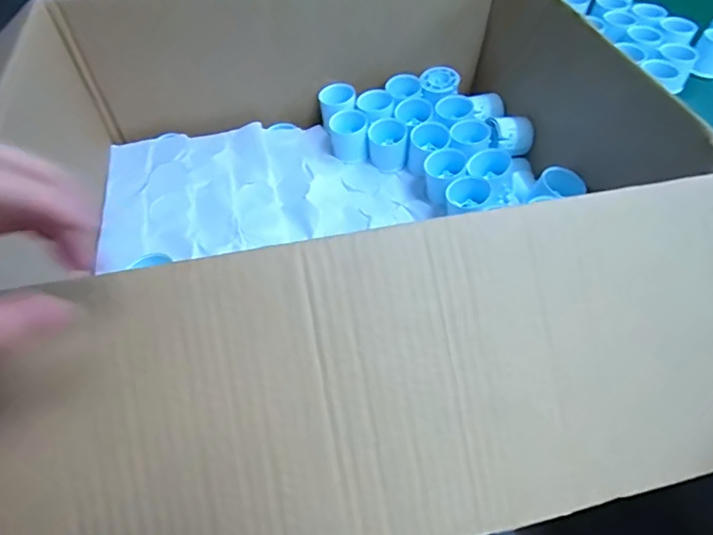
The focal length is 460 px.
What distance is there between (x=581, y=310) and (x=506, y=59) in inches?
18.08

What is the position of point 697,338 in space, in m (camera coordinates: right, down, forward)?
(0.246, 0.051, 0.335)

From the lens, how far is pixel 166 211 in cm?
57.2

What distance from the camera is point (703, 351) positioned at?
33.4 cm

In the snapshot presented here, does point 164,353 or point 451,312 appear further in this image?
point 451,312

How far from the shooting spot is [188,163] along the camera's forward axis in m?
0.622

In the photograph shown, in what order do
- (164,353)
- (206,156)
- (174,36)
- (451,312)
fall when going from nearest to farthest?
1. (164,353)
2. (451,312)
3. (174,36)
4. (206,156)

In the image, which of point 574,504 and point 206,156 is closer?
point 574,504

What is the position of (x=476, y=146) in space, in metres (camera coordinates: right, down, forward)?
(0.154, -0.156, 0.593)

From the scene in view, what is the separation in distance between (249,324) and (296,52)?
0.479m

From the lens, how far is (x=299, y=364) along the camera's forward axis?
284mm

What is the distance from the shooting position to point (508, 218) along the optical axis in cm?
31.2

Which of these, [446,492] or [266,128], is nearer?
[446,492]

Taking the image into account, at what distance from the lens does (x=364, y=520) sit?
286 mm

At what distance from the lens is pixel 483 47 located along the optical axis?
0.667m

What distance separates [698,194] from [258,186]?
18.63 inches

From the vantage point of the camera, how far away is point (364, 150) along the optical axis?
63.5cm

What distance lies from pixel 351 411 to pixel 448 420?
64 mm

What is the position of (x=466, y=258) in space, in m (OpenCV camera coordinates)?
(0.072, -0.006, 0.304)

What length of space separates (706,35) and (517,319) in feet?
2.203

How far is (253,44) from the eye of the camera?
1.962ft

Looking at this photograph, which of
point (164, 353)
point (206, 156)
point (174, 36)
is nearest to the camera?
point (164, 353)

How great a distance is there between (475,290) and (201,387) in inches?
7.22
